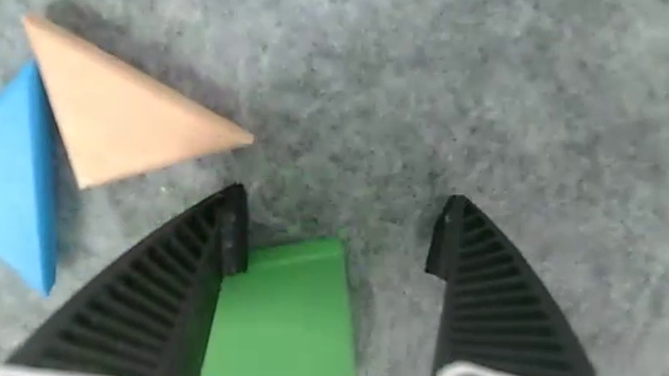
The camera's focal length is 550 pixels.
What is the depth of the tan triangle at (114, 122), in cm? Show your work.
Real size ~ 2.5 cm
Edges: (78, 187), (142, 73)
Size in the image = sqrt((142 - 78)**2 + (187 - 73)**2) = 131 px
Depth = focal length * real size / size in the image = 550 * 2.5 / 131 = 10.5 cm
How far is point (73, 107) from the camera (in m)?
0.104
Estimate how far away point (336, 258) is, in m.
0.119
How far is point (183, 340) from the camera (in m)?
0.089
